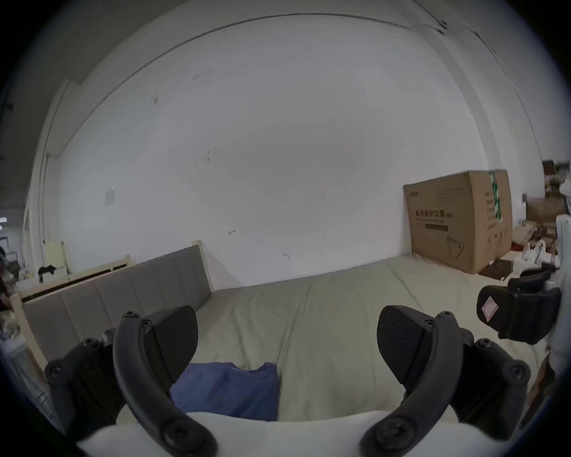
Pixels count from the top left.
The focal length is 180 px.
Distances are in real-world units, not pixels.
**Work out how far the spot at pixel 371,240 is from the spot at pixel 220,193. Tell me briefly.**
Close to 108.0 centimetres.

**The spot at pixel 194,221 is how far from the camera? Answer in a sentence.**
I'd estimate 117.3 centimetres.

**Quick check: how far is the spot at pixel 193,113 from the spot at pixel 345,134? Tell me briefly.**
Close to 120.1 centimetres.

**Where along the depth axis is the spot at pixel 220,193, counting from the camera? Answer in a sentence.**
Its depth is about 114.7 centimetres.

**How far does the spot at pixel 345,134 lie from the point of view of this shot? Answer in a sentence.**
Its depth is about 106.3 centimetres.

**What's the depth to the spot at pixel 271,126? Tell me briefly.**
Looks like 109.0 centimetres.

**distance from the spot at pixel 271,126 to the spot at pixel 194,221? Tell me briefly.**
85.9 centimetres

